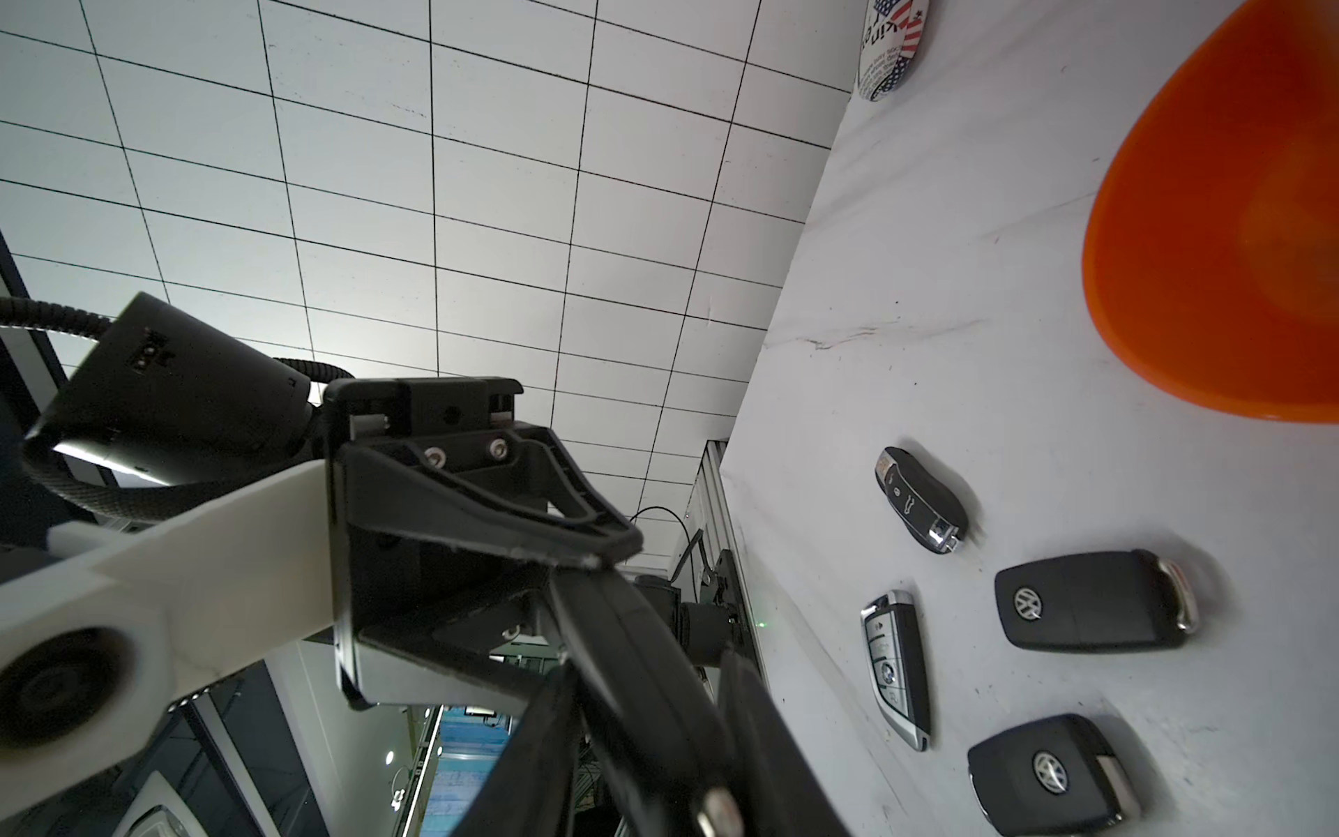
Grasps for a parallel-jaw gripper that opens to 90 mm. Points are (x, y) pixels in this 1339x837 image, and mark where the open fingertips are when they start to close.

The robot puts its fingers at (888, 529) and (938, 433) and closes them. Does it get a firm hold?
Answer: Yes

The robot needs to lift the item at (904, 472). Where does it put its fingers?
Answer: [[902, 527], [937, 454]]

